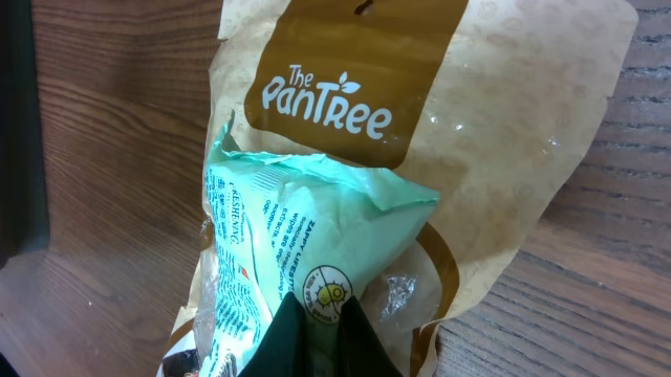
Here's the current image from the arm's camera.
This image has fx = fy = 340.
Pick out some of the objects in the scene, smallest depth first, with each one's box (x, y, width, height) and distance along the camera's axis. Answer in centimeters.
mint green snack packet: [200, 119, 239, 258], 8.0 cm
brown paper snack bag: [207, 0, 430, 376], 9.4 cm

